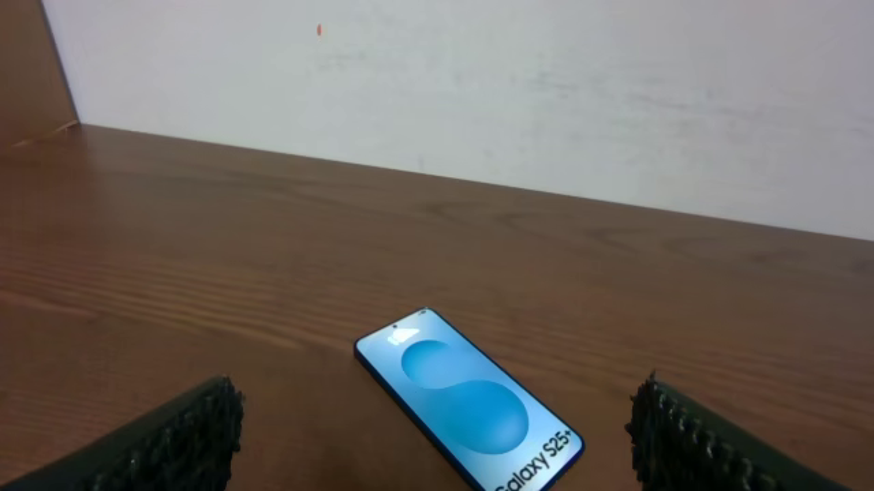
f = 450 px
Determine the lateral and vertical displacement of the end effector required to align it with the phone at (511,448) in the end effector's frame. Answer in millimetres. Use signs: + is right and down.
[43, 151]
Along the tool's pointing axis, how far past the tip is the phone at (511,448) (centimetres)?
11.2
